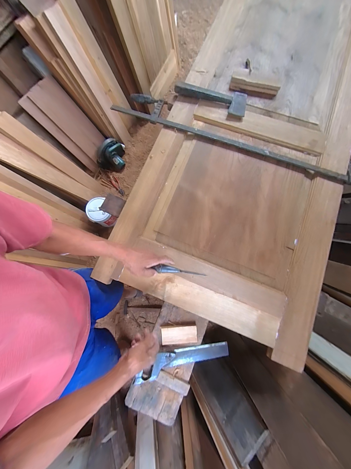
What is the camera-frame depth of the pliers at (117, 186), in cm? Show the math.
Edges: (111, 175), (123, 196)
Actual span across the line of sight ~ 20.8 cm
Span in the image = sqrt((123 - 111)**2 + (196 - 175)**2) = 24 px
Focal length ~ 170 px
Depth = focal length * actual span / span in the image = 170 * 20.8 / 24 = 147.3 cm
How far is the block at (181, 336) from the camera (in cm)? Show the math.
Edges: (161, 336), (197, 334)
Actual span across the line of sight ~ 13.5 cm
Span in the image = sqrt((197 - 161)**2 + (336 - 334)**2) = 36 px
Depth = focal length * actual span / span in the image = 170 * 13.5 / 36 = 63.8 cm
